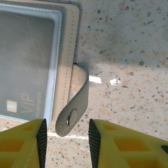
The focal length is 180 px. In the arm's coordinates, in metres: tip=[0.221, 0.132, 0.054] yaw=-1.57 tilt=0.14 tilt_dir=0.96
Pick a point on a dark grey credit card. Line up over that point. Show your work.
Dark grey credit card: at (18, 66)
Where the gripper would land: (68, 123)
Gap right in the image: about -0.045 m
Gap up in the image: about 0.014 m
Image right, in the arm's axes = (cos(yaw), sin(yaw)) = (cos(-1.57), sin(-1.57)) = (0.001, -1.000)
Image up, in the arm's axes = (-sin(yaw), cos(yaw)) = (1.000, 0.001)
Move = gap right * image right + gap up * image up = -0.045 * (0.001, -1.000) + 0.014 * (1.000, 0.001) = (0.014, 0.045) m
New position = tip + move = (0.221, 0.132) + (0.014, 0.045) = (0.235, 0.177) m
Length of the move = sqrt(0.014^2 + 0.045^2) = 0.047 m
Already lined up (within 0.02 m)? 0.047 >= 0.02, so no
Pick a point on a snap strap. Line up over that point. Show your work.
Snap strap: at (74, 103)
Where the gripper would land: (68, 123)
Gap right in the image: about 0.002 m
Gap up in the image: about 0.007 m
Image right, in the arm's axes = (cos(yaw), sin(yaw)) = (cos(-1.57), sin(-1.57)) = (0.001, -1.000)
Image up, in the arm's axes = (-sin(yaw), cos(yaw)) = (1.000, 0.001)
Move = gap right * image right + gap up * image up = 0.002 * (0.001, -1.000) + 0.007 * (1.000, 0.001) = (0.007, -0.002) m
New position = tip + move = (0.221, 0.132) + (0.007, -0.002) = (0.228, 0.130) m
Length of the move = sqrt(0.007^2 + (-0.002)^2) = 0.007 m
Already lined up (within 0.02 m)? 0.007 < 0.02, so yes
